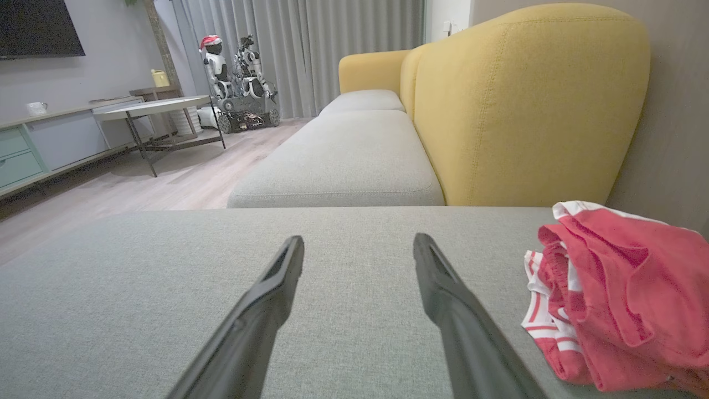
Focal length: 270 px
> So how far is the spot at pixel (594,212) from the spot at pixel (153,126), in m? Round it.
3.49 m or so.
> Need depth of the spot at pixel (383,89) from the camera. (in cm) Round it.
It's roughly 268 cm from the lens.
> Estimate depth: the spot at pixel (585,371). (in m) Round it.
About 0.20 m.
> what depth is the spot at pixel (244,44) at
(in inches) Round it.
The spot at pixel (244,44) sits about 120 in away.
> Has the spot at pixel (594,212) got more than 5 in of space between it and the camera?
Yes
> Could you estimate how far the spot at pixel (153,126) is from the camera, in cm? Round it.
Approximately 272 cm.
